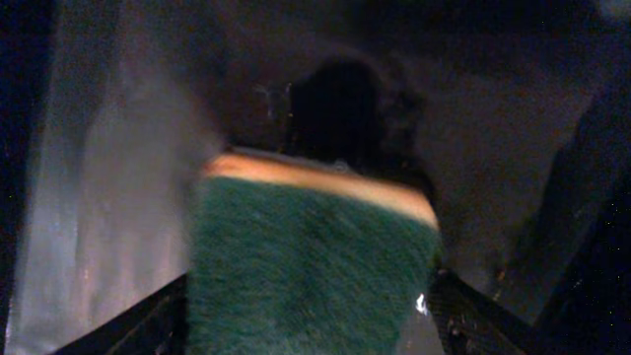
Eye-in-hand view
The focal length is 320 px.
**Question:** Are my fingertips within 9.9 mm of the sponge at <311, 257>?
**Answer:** No

